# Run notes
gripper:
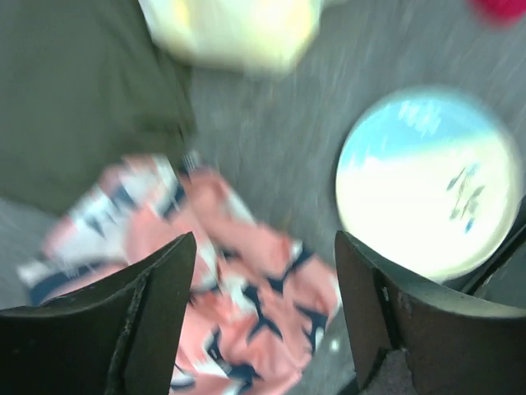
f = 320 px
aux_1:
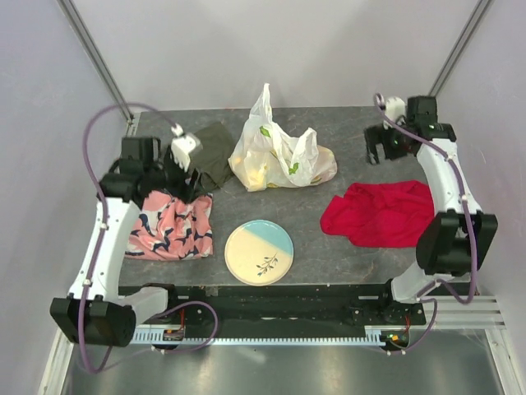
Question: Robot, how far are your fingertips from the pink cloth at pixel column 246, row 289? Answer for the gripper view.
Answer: 0.199 metres

